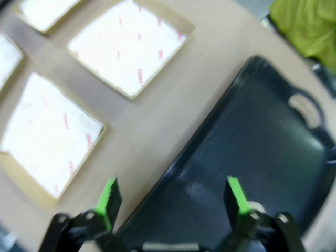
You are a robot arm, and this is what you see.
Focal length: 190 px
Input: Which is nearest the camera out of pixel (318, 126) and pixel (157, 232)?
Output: pixel (157, 232)
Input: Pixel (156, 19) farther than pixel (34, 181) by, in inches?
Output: about 1.8 inches
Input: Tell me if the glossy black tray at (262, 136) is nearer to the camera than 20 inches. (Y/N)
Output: Y
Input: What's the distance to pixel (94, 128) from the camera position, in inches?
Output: about 9.6 inches
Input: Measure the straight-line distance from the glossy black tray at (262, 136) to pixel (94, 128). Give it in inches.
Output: about 9.6 inches
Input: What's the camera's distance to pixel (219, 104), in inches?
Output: about 9.5 inches
